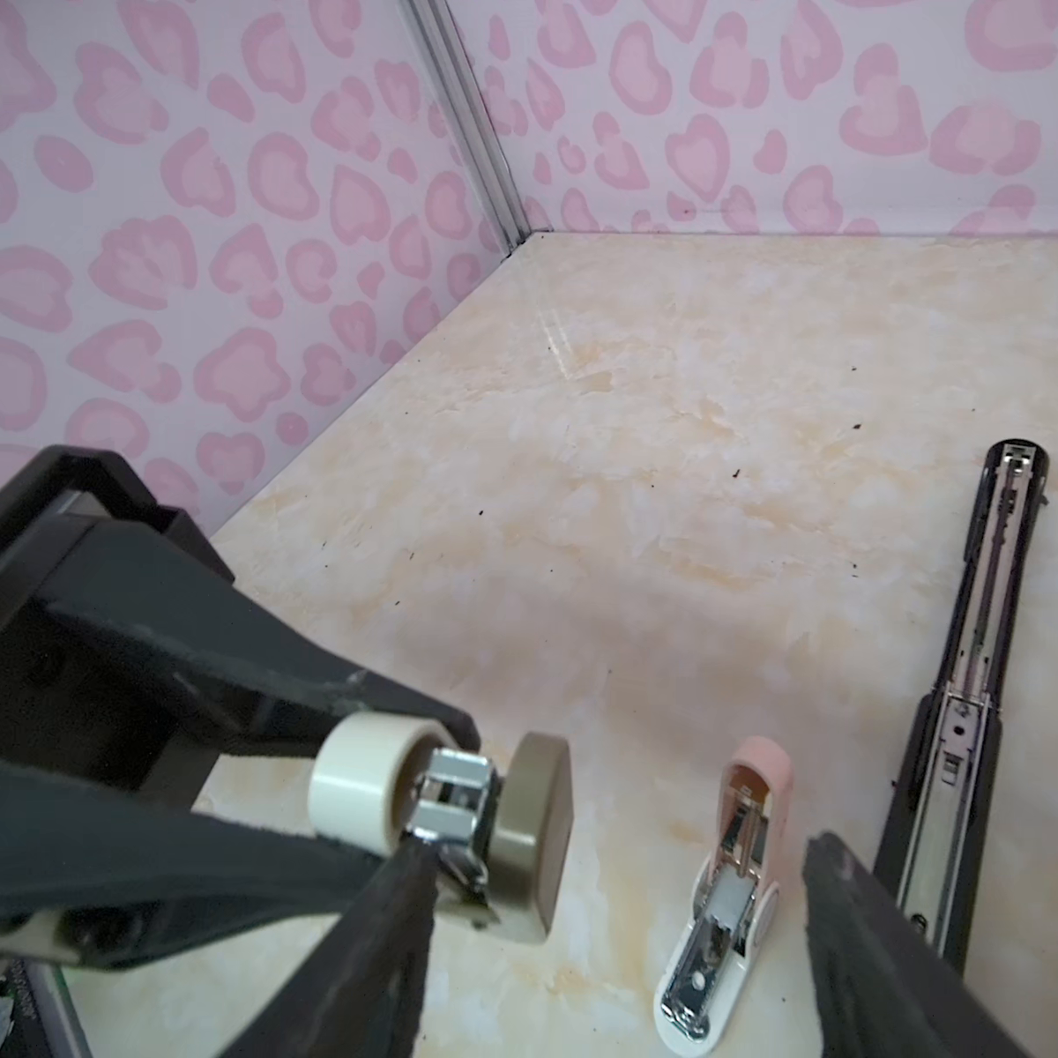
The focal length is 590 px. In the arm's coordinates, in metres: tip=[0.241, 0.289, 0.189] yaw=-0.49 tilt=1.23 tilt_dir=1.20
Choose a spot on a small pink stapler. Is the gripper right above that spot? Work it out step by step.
Small pink stapler: at (733, 897)
Going straight down, the gripper lands at: (762, 1007)
Offset right in the picture ≈ -0.003 m
Offset up in the picture ≈ 0.030 m
Picture right, in the arm's axes = (cos(yaw), sin(yaw)) = (cos(-0.49), sin(-0.49)) = (0.882, -0.471)
Picture up, in the arm's axes = (-sin(yaw), cos(yaw)) = (0.471, 0.882)
Move = offset right × picture right + offset up × picture up = -0.003 × (0.882, -0.471) + 0.030 × (0.471, 0.882) = (0.011, 0.028) m
Goal = tip + move = (0.241, 0.289) + (0.011, 0.028) = (0.252, 0.317) m
Distance to move = √(0.011² + 0.028²) = 0.030 m
Lined up (within 0.02 m)? 0.030 ≥ 0.02, so no
